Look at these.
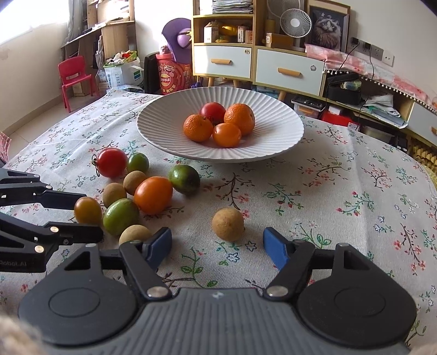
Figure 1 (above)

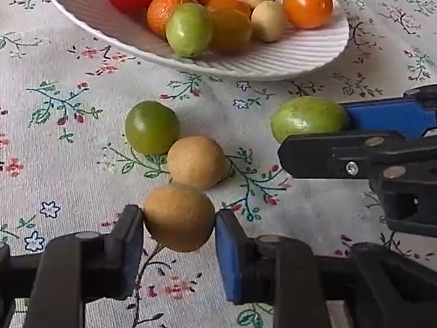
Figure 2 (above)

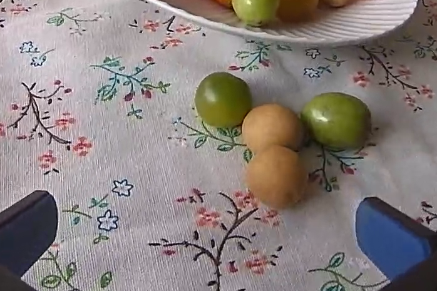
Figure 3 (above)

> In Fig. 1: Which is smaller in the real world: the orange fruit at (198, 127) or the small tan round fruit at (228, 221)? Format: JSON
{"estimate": "small tan round fruit"}
